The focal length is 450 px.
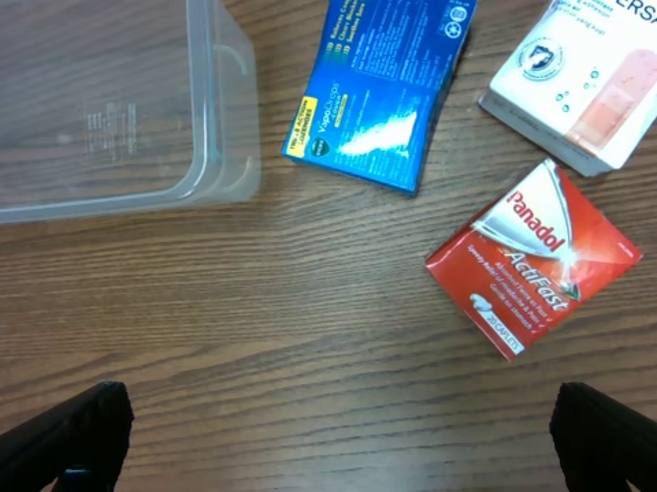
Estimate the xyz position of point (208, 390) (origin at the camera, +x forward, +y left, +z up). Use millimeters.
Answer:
(305, 82, -99)

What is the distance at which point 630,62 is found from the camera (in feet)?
0.69

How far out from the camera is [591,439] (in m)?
0.08

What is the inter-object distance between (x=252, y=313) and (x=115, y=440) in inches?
8.16

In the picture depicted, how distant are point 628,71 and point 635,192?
0.07 meters

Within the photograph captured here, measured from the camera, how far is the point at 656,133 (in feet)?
0.81

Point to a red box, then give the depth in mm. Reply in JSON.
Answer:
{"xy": [534, 260], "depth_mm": 233}

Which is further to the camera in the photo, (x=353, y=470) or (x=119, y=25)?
(x=119, y=25)

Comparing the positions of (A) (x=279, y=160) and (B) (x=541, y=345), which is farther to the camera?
(A) (x=279, y=160)

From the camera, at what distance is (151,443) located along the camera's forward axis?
0.32 metres

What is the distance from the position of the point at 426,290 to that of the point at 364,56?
0.14 meters

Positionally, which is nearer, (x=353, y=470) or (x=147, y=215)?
(x=353, y=470)

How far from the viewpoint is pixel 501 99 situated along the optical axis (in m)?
0.23

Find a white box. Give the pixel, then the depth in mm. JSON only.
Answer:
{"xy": [613, 69], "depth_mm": 213}

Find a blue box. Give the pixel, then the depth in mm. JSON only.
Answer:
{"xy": [381, 96], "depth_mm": 245}

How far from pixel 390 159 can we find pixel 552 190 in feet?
0.28

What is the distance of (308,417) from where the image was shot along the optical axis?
291 millimetres

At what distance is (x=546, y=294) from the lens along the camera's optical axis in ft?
0.76

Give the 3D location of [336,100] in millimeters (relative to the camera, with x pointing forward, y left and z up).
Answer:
(250, -4, 82)

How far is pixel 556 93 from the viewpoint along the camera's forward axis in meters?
0.22
